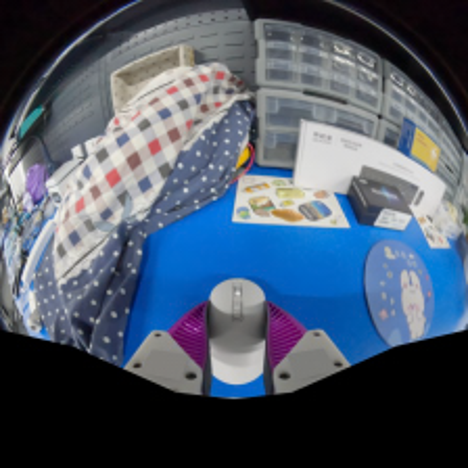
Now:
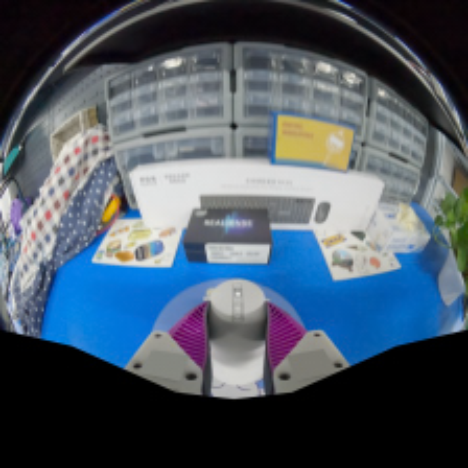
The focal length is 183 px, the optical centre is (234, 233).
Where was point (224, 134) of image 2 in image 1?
[374, 121]
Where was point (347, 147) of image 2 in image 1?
[437, 158]
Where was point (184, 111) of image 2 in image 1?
[347, 88]
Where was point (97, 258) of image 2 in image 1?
[240, 215]
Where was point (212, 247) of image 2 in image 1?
[385, 212]
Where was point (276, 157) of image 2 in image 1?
[411, 153]
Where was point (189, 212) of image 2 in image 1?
[348, 178]
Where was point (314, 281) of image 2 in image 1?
[423, 246]
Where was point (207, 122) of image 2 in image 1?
[364, 105]
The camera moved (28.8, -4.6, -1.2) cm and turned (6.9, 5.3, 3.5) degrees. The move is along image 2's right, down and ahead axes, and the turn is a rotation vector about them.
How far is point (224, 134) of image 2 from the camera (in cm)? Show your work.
Match in image 1: (374, 121)
Lens distortion: too large to triangulate
Depth ~ 31.4 cm
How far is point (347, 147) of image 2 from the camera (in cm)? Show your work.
Match in image 1: (437, 158)
Lens distortion: too large to triangulate
Depth ~ 24.7 cm
